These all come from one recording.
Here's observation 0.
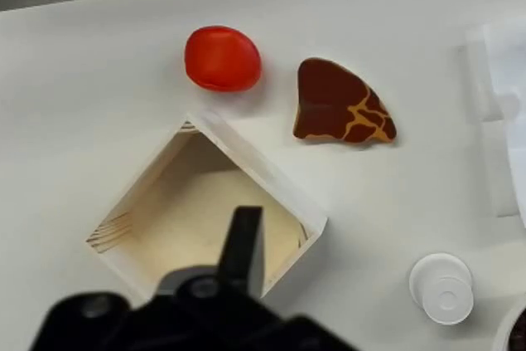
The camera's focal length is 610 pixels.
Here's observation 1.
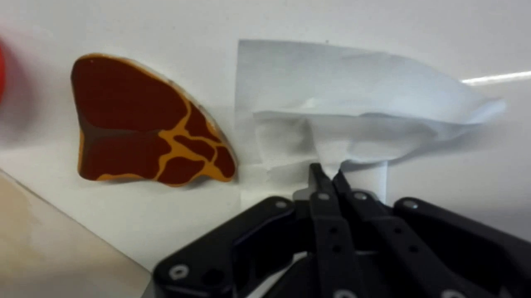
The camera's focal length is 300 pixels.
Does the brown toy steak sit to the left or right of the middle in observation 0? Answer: right
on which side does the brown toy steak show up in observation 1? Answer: left
